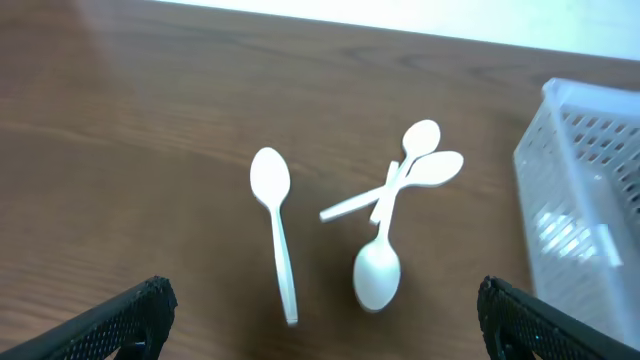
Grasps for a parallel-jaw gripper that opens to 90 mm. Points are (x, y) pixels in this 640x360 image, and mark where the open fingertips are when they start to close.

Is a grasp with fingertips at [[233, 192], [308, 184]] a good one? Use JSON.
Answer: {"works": true}

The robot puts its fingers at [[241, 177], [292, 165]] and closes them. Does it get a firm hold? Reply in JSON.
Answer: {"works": true}

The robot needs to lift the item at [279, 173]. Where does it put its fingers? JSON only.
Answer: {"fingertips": [[241, 196], [301, 187]]}

